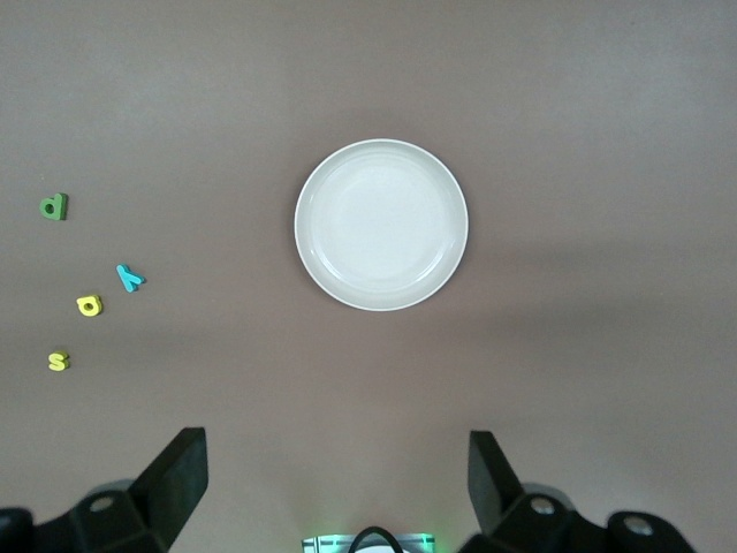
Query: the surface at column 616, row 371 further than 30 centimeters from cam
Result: Yes
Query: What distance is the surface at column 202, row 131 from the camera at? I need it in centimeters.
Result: It's roughly 50.2 centimeters from the lens.
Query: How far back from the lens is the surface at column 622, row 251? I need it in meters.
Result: Estimated at 0.544 meters.
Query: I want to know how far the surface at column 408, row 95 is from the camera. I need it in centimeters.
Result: It's roughly 49.4 centimeters from the lens.
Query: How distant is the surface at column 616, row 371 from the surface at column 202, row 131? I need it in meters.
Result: The distance is about 0.599 meters.
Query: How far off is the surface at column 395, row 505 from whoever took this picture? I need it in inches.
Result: It's roughly 25.4 inches from the lens.
